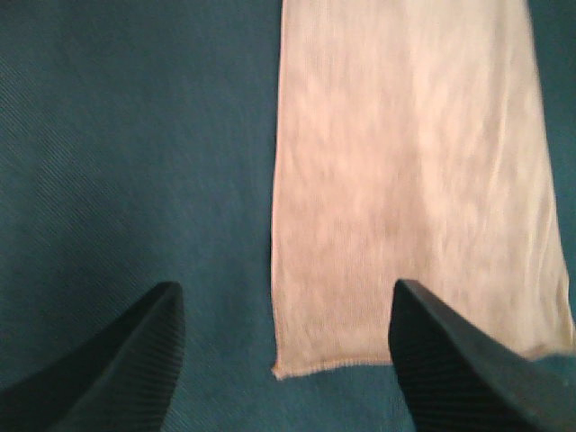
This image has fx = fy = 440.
The z-distance from the camera to the point at (31, 188) is 249 mm.
In camera coordinates, the towel at (406, 180) has a depth of 387 mm.
In this image, the depth of the point at (364, 360) is roughly 322 mm.
The towel at (406, 180) and the point at (265, 118) are 139 mm apart.
The camera depth at the point at (43, 115) is 262 mm.
The camera sees the point at (166, 158) at a depth of 289 mm.
Out of the point at (167, 367) and the point at (229, 146), the one further from the camera is the point at (229, 146).
